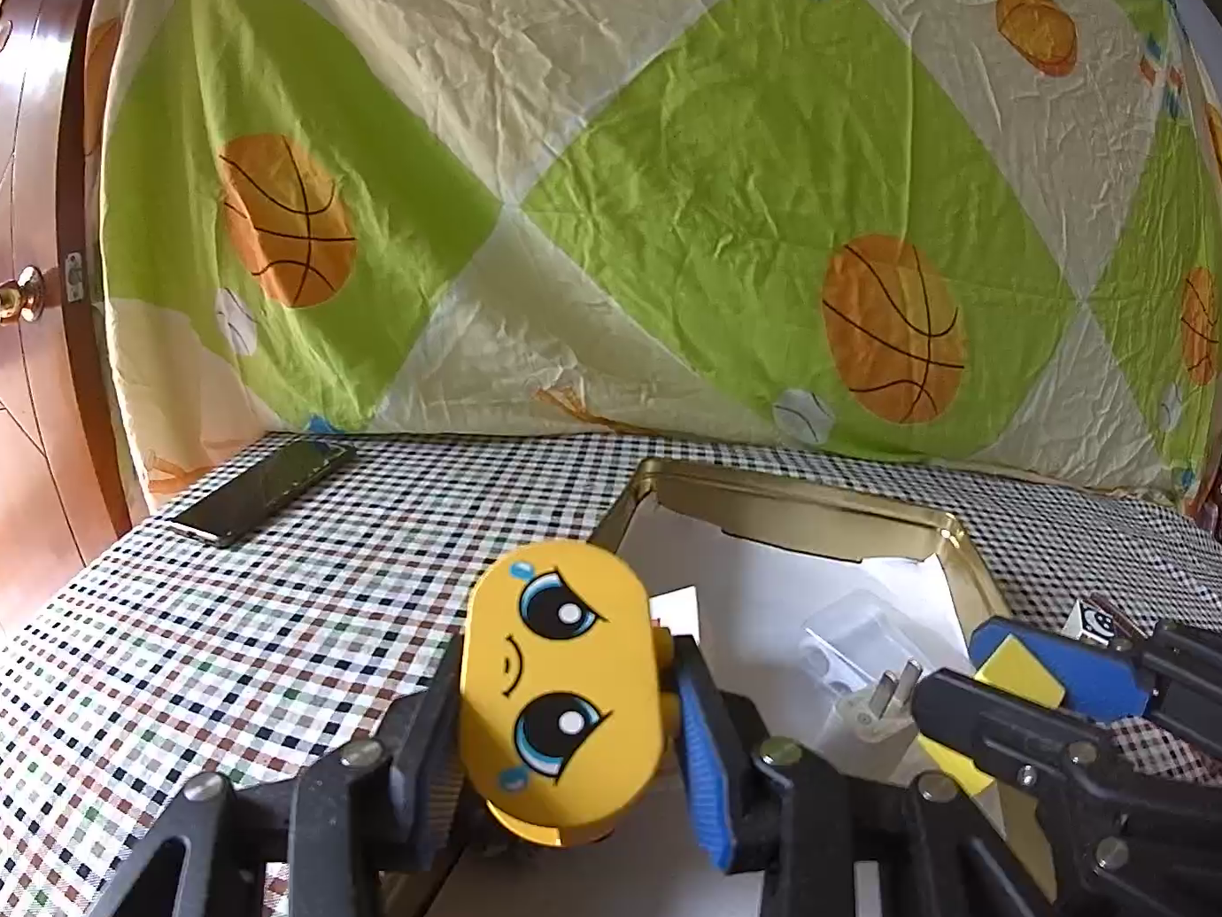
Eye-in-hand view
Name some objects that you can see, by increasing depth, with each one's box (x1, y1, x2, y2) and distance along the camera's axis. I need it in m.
clear plastic container: [800, 589, 935, 696]; 0.202 m
black smartphone: [169, 438, 354, 547]; 0.322 m

